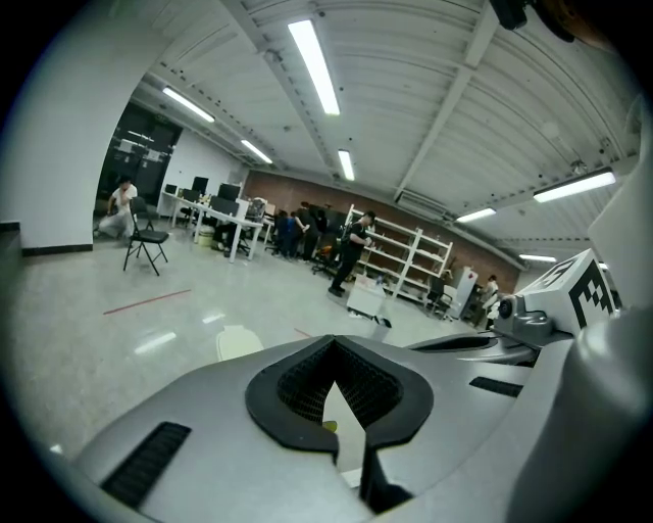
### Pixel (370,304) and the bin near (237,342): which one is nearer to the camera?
The nearer one is the bin near (237,342).

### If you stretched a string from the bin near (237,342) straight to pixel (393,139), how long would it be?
Roughly 3.12 m.

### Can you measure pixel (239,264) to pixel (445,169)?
Looks like 4.03 m.

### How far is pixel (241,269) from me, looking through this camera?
2.30 m, roughly.

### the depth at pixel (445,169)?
I'd estimate 2.15 m.

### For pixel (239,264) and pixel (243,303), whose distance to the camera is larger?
The more distant is pixel (239,264).

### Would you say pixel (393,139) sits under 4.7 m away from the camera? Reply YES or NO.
YES

